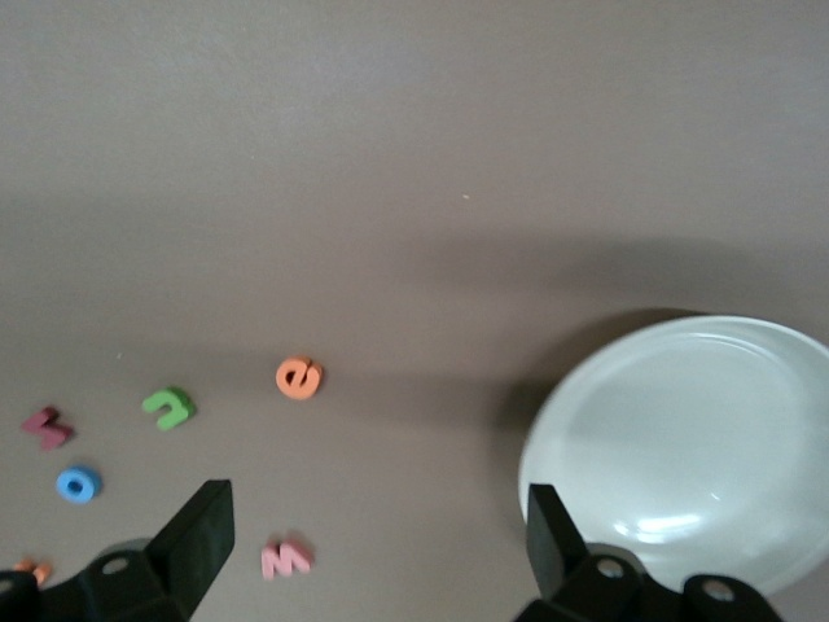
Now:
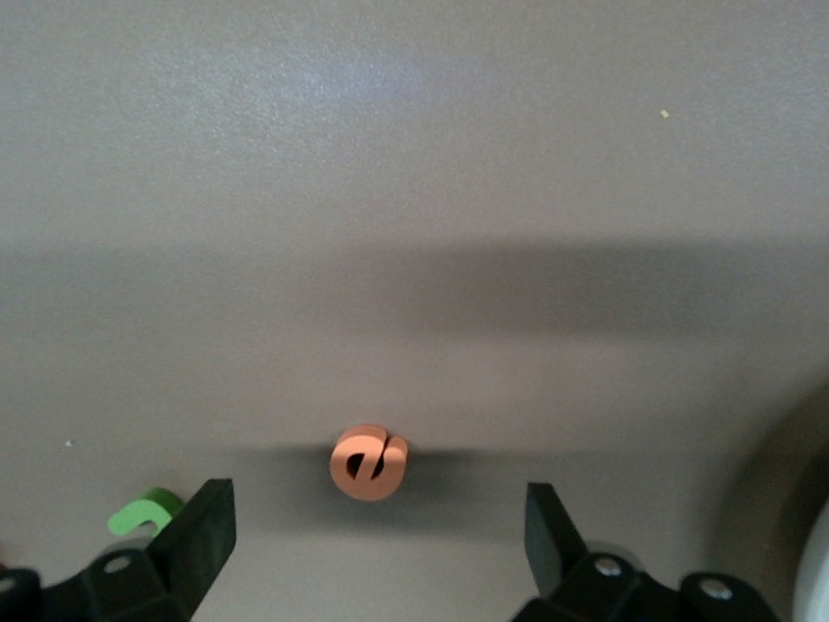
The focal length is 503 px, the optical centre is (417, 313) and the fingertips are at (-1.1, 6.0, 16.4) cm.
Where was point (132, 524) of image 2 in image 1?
[157, 406]
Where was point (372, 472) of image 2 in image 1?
[301, 380]
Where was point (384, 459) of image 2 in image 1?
[308, 373]
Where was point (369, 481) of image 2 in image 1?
[299, 385]
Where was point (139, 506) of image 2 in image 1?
[161, 395]
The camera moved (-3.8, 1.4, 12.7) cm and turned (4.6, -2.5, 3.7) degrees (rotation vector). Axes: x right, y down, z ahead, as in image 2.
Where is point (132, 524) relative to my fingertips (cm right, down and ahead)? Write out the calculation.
Same point in image 1: (157, 406)
Lens distortion: small
Corrected for the turn = (157, 406) rotated by (-4.6, 2.5, -3.7) degrees = (187, 462)
Shift in y = 462 - 524 = -62 px
Pixels from centre = 462 - 313 = 149 px
Depth = (focal length * move down - pixels from centre * move ahead) / shift = (503 * 1.4 - 149 * 12.7) / (-62) = (704.2 - 1892.3) / (-62) = -1188.1 / (-62) = 19.2 cm
Right of the camera: about -11.0 cm
Down from the camera: about 8.2 cm
From the fingertips = (right, down, depth) - fingertips = (-11.0, 8.2, 19.2) - (-1.1, 6.0, 16.4) = (-9.9, 2.2, 2.8) cm
Between the fingers? no
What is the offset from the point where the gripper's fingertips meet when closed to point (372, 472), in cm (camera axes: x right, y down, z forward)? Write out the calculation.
Same point in image 1: (301, 380)
Lens distortion: small
Corrected for the turn = (301, 380) rotated by (-4.6, 2.5, -3.7) degrees = (328, 428)
Shift in x = 328 - 372 = -44 px
Pixels from centre = 328 - 417 = -89 px
Depth = (focal length * move right - pixels from centre * move ahead) / shift = (503 * (-3.8) - (-89) * 12.7) / (-44) = (-1911.4 - (-1130.3)) / (-44) = -781.1 / (-44) = 17.8 cm
Right of the camera = (x - centre x) * depth / focal length = (372 - 417) * 17.8 / 503 = -1.6 cm
Down from the camera = (y - centre y) * depth / focal length = (472 - 313) * 17.8 / 503 = 5.6 cm
From the fingertips = (right, down, depth) - fingertips = (-1.6, 5.6, 17.8) - (-1.1, 6.0, 16.4) = (-0.5, -0.4, 1.4) cm
Between the fingers? maybe
